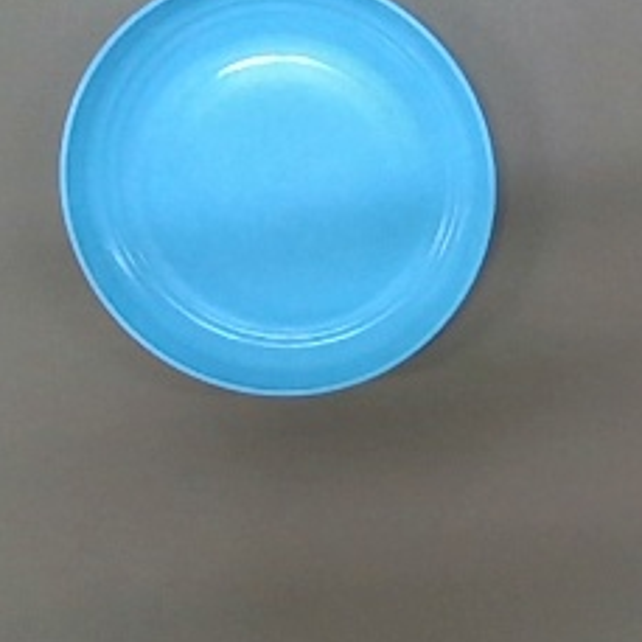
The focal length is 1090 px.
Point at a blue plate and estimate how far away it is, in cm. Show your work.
Pixel: (281, 175)
Endpoints: (63, 180), (494, 180)
Size in pixels = 494 - 63 = 431 px
True size ≈ 19.6 cm
Distance from the camera = focal length × true size / size in pixels = 1090 × 19.6 / 431 = 49.6 cm
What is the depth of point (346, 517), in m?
0.563
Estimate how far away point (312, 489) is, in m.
0.559
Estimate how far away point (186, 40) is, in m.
0.493
